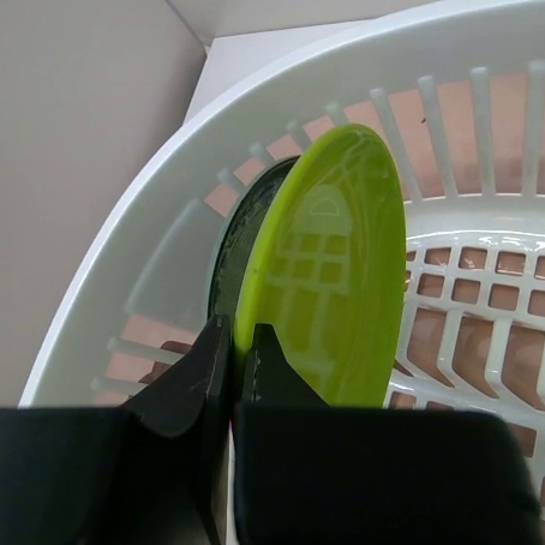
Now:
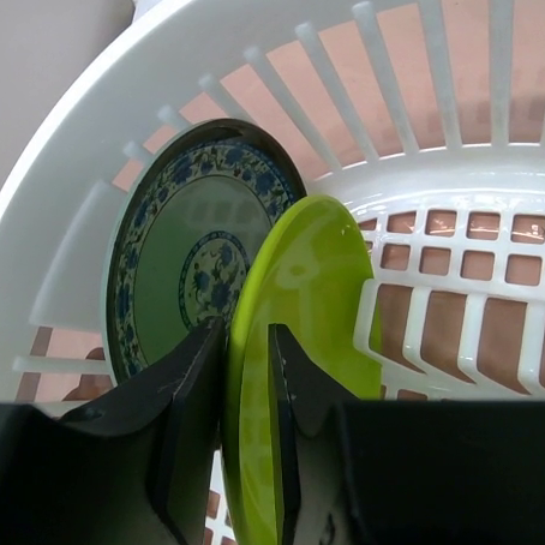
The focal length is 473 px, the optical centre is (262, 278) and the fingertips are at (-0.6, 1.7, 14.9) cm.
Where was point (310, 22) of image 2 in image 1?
[383, 87]
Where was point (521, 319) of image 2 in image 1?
[541, 345]
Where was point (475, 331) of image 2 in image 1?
[501, 352]
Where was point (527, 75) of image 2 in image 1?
out of view
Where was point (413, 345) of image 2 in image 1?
[446, 360]
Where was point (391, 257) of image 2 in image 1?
[427, 285]
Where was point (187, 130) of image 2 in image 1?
[275, 163]
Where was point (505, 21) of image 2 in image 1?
[539, 98]
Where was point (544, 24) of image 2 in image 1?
out of view
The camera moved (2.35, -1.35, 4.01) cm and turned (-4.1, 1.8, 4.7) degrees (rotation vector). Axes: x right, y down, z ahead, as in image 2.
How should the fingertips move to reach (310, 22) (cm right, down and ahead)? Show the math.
In image 1: (383, 87)
Lens distortion: small
Without the rotation = (383, 87) rotated by (4.1, -1.8, -4.7) degrees = (353, 39)
Parallax in x = 353 - 310 = 43 px
Pixels from centre = 353 - 262 = 91 px
Depth = (focal length * move right - pixels from centre * move ahead) / parallax = (473 * 2.35 - 91 * 4.01) / 43 = (1111.55 - 364.91) / 43 = 746.64 / 43 = 17.4 cm
Right of the camera = (x - centre x) * depth / focal length = (310 - 262) * 17.4 / 473 = 1.8 cm
Down from the camera = (y - centre y) * depth / focal length = (22 - 278) * 17.4 / 473 = -9.4 cm
Offset = (right, down, depth) - fingertips = (1.8, -9.4, 17.4) - (-0.6, 1.7, 14.9) = (2.4, -11.1, 2.5) cm
Between the fingers? no
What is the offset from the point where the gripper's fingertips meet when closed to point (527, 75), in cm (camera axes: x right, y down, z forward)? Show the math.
In image 1: out of view, so can't triangulate
Estimated depth ~ 18.2 cm
Right of the camera = (x - centre x) * depth / focal length = (527 - 262) * 18.2 / 473 = 10.2 cm
Down from the camera = (y - centre y) * depth / focal length = (75 - 278) * 18.2 / 473 = -7.8 cm
Offset = (right, down, depth) - fingertips = (10.2, -7.8, 18.2) - (-0.6, 1.7, 14.9) = (10.8, -9.5, 3.3) cm
Between the fingers? no
